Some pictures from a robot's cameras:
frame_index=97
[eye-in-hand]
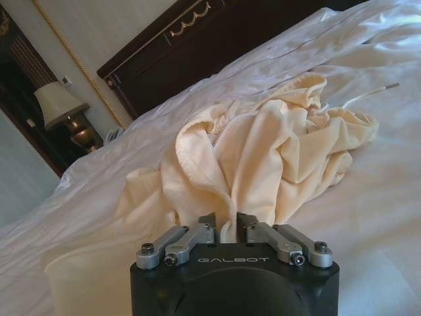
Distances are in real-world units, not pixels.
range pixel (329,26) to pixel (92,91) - 7.4 feet.
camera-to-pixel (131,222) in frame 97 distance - 1.0 feet.
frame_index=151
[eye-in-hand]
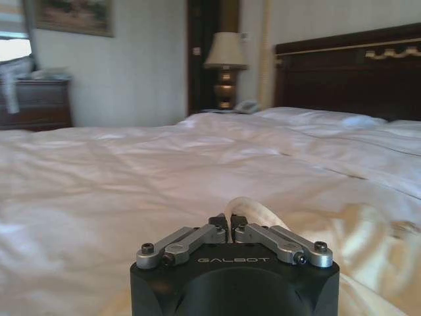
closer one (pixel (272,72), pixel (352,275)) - Pixel (352,275).
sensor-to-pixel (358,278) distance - 0.9 feet.
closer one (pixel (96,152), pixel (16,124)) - Pixel (96,152).
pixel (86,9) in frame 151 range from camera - 9.5 feet.
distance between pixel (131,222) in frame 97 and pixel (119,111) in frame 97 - 7.7 feet.
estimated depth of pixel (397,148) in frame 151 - 2.7 feet.
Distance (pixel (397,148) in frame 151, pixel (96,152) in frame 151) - 3.4 feet.
